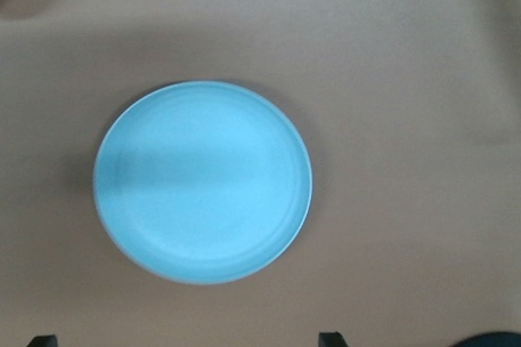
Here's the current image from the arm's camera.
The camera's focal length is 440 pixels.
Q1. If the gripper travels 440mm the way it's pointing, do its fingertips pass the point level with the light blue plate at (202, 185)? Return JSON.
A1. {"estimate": true}

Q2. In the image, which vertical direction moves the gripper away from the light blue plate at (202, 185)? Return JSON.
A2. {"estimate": "down"}

